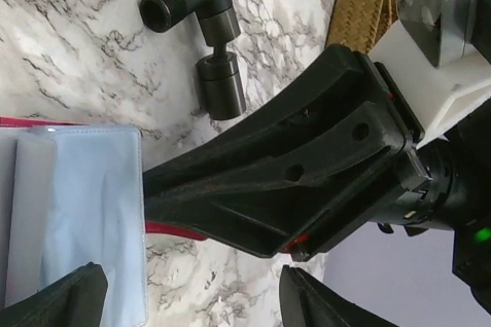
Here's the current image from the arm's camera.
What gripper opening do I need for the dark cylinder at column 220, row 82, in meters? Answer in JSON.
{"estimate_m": 0.03}
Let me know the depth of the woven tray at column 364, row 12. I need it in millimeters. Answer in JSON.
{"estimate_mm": 520}
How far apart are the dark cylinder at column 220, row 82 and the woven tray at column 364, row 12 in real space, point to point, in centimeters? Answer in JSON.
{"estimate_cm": 37}
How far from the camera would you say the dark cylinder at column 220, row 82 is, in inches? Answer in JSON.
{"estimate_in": 11}
